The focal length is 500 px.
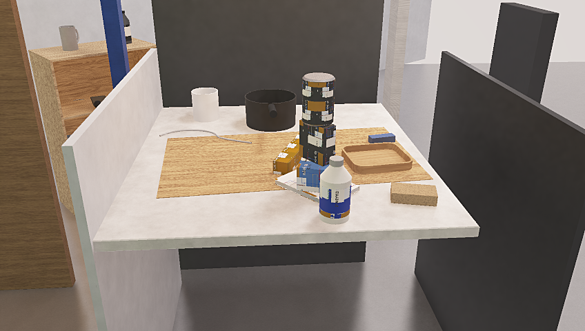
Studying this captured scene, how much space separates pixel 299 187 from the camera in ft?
3.924

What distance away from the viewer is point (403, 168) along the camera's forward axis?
4.378 feet

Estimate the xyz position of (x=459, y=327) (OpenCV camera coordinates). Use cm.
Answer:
(58.4, 56.9, 175.8)

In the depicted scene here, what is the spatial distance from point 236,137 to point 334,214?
582 millimetres

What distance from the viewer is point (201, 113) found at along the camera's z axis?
5.514 feet

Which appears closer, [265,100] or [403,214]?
[403,214]

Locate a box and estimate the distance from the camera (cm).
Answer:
(288,158), 131.8 cm

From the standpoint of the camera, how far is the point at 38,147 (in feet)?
6.174

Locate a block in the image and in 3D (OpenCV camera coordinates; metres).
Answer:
(381, 138), at (0.268, -0.082, 1.507)

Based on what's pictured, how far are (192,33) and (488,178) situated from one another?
114.5cm

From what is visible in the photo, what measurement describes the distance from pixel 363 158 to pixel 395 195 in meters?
0.259

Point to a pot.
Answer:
(261, 111)

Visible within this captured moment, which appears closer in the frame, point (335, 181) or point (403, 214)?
point (335, 181)

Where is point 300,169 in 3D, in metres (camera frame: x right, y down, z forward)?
(0.019, 0.011, 1.176)

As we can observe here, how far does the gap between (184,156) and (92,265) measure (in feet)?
1.520

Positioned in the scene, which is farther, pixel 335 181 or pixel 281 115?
pixel 281 115

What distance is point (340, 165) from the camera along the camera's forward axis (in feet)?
3.452

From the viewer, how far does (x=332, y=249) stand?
2.287 metres

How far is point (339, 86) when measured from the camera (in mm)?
1974

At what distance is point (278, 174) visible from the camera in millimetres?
1312

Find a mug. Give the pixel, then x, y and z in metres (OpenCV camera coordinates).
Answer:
(205,104), at (-0.290, -0.203, 1.667)
